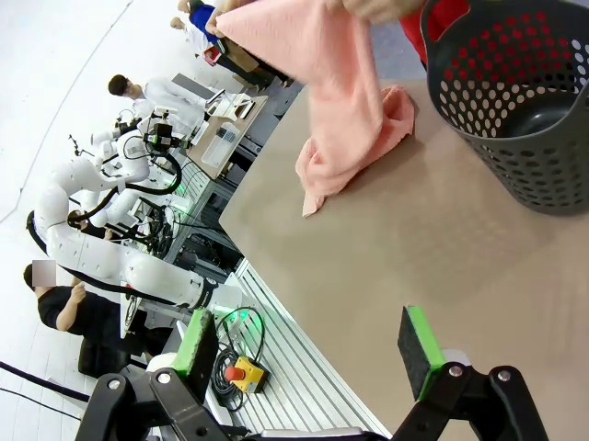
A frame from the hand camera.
Operator: As seen in the photo, which lies farther from the camera: pixel (34, 48) or pixel (342, 359)?
Robot: Pixel (34, 48).
Operator: the depth at pixel (349, 139)?
Robot: Around 59.0 cm.
Operator: 60 cm — is pixel (272, 347) closer than that to the camera? (Y/N)
Robot: N.
Operator: Nearer to camera: pixel (445, 165), or pixel (511, 121)?
Robot: Pixel (511, 121).
Operator: How much distance lies between pixel (28, 312) and pixel (511, 121), point to point?
Robot: Around 434.5 cm.
